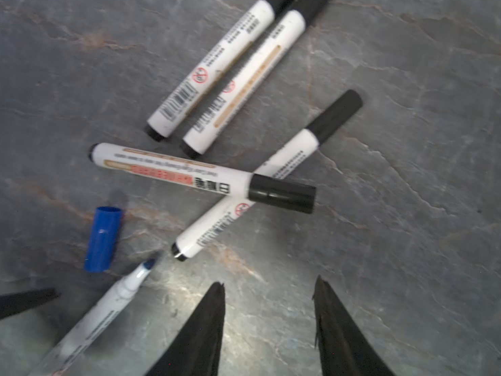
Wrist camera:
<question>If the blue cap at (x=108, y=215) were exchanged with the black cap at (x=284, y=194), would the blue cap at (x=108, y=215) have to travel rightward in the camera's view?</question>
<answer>yes</answer>
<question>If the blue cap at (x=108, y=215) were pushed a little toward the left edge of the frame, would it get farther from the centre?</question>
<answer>yes</answer>
